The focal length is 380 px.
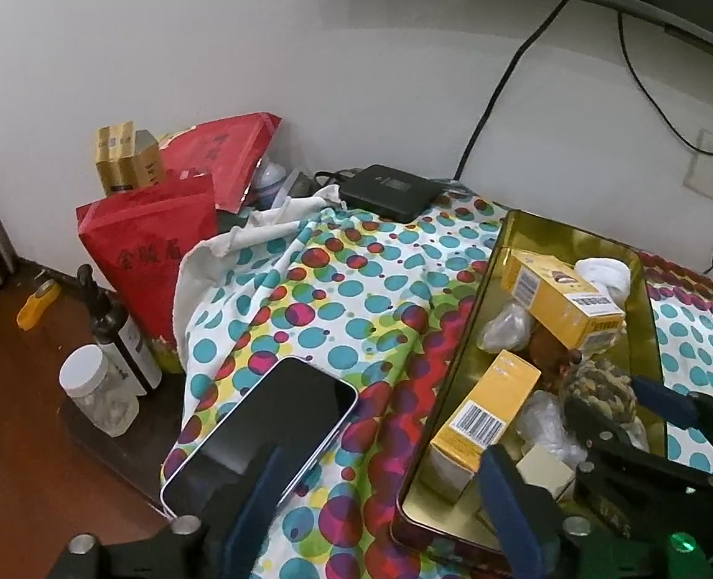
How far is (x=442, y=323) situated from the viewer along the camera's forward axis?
1.033 feet

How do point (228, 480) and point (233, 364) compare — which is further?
point (233, 364)

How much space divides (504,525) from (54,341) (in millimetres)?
1784

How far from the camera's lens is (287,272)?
0.365m

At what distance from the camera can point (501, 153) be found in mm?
444

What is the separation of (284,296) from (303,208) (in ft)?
0.458

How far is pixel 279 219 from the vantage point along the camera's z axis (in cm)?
42.1

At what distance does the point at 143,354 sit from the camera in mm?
410

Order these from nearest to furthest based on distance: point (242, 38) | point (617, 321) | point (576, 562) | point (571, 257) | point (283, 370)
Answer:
1. point (576, 562)
2. point (617, 321)
3. point (283, 370)
4. point (571, 257)
5. point (242, 38)

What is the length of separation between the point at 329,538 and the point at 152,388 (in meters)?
0.355

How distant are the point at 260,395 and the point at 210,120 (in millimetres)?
540

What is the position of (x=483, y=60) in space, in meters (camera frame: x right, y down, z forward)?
(0.143, -0.281, 0.380)

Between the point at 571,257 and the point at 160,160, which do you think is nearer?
the point at 571,257

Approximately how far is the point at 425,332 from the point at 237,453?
0.568 ft

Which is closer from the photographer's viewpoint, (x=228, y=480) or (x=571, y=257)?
(x=228, y=480)

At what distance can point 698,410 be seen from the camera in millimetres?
148

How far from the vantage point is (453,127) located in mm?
450

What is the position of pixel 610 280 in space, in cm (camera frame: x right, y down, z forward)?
(22.7, -1.5, 28.9)

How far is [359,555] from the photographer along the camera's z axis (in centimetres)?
17.2

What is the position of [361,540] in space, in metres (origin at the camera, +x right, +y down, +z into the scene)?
(0.001, 0.140, 0.180)

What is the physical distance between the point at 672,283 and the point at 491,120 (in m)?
0.307

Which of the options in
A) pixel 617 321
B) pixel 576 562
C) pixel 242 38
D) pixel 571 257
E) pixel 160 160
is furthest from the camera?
pixel 242 38

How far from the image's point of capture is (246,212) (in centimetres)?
48.4
